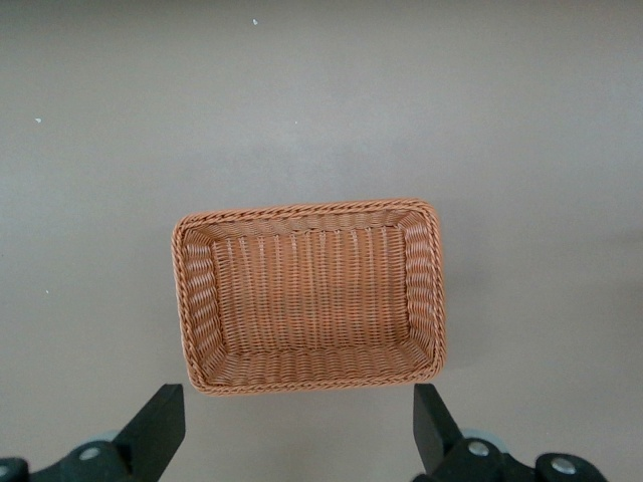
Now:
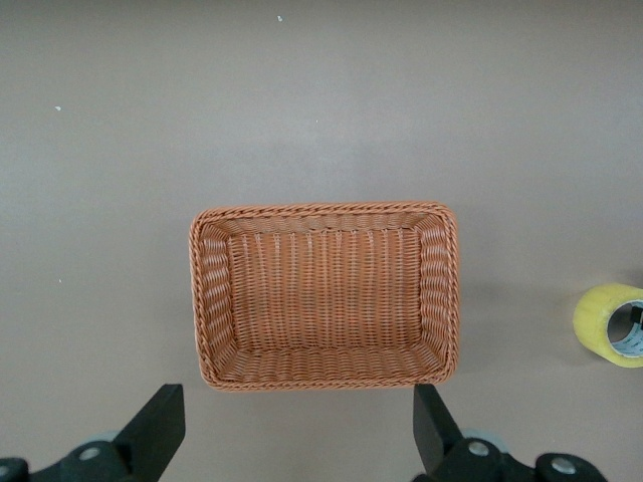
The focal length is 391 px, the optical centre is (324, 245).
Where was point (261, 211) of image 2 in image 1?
[242, 214]
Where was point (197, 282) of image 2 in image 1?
[181, 288]
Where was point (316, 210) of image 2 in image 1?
[297, 211]
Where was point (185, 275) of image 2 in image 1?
[170, 281]
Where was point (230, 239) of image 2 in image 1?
[214, 243]
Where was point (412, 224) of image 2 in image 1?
[395, 222]
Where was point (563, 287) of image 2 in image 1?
[550, 279]
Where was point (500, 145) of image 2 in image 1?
[481, 138]
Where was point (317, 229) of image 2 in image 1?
[301, 230]
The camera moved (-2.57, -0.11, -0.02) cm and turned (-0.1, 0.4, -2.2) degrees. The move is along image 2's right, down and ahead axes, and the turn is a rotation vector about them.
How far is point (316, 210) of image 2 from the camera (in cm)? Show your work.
In image 1: (297, 211)
Lens distortion: small
Without the rotation = (297, 211) rotated by (0.1, -0.4, 2.2) degrees = (296, 209)
Parallax in x = 296 - 316 = -20 px
Pixels from centre = 296 - 324 = -28 px
Depth = (focal length * move right - pixels from centre * move ahead) / parallax = (391 * (-2.57) - (-28) * (-0.02)) / (-20) = (-1004.87 - 0.56) / (-20) = -1005.43 / (-20) = 50.3 cm
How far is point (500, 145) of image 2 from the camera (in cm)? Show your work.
In image 1: (481, 138)
Lens distortion: small
Without the rotation = (481, 138) rotated by (0.1, -0.4, 2.2) degrees = (482, 144)
Parallax in x = 482 - 500 = -18 px
Pixels from centre = 482 - 324 = 158 px
Depth = (focal length * move right - pixels from centre * move ahead) / parallax = (391 * (-2.57) - 158 * (-0.02)) / (-18) = (-1004.87 - (-3.16)) / (-18) = -1001.71 / (-18) = 55.7 cm
